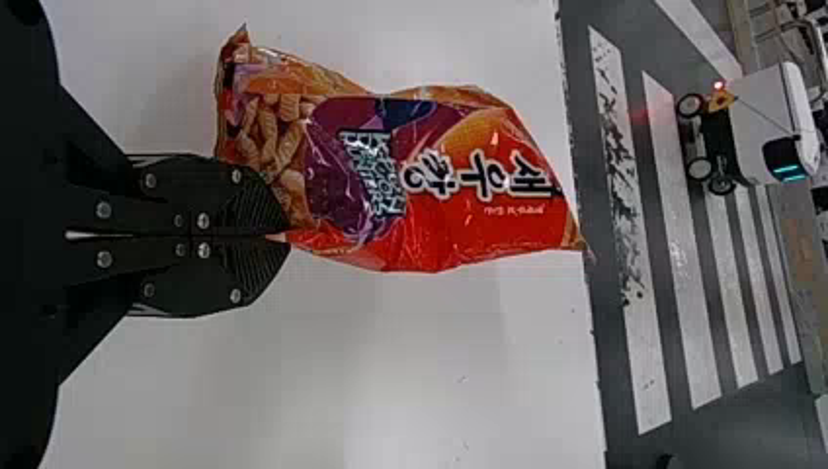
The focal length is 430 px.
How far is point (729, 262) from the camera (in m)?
3.511
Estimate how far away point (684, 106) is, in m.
3.255
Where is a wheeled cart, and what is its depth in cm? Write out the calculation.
Pixel: (772, 122)
Edge pixels: (734, 80), (760, 185)
Span in pixels = sqrt((760 - 734)**2 + (185 - 80)**2) = 108 px
True span ~ 77.3 cm
Distance = focal length * true span / span in pixels = 430 * 77.3 / 108 = 307.8 cm
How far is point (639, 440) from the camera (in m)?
2.033
